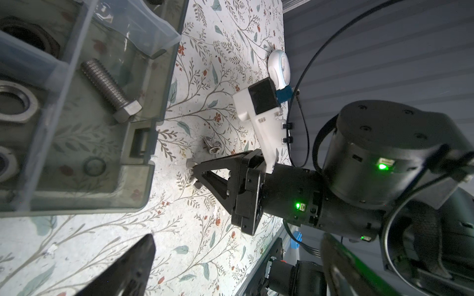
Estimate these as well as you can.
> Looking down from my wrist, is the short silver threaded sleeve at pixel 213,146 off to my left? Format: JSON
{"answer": true}
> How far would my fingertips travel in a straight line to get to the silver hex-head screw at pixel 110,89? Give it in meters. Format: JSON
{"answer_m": 0.154}
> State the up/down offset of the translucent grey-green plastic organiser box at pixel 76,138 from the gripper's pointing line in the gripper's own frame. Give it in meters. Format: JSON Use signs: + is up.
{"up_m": 0.033}
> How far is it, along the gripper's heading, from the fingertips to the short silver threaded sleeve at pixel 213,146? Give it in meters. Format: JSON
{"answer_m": 0.180}
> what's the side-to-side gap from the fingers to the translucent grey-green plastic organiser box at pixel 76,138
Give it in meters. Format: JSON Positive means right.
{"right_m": -0.130}
